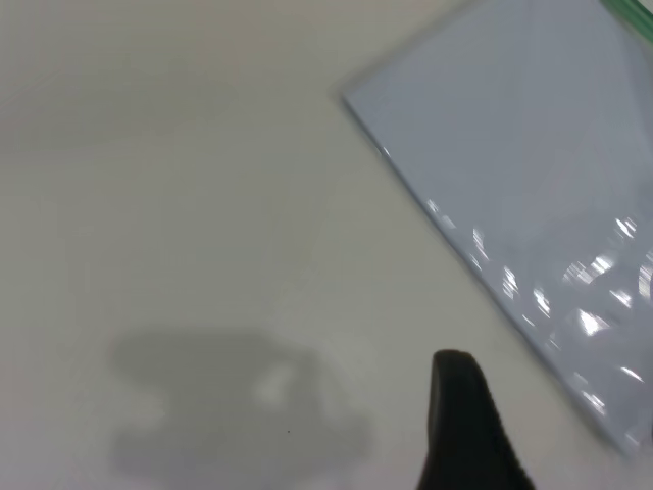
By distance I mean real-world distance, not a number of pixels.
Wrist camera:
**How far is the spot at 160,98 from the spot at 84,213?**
9.5 centimeters.

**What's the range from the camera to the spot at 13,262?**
40.0 centimeters.

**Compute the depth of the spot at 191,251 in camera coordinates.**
41.7 centimeters.

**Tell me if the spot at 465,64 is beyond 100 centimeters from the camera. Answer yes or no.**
No.

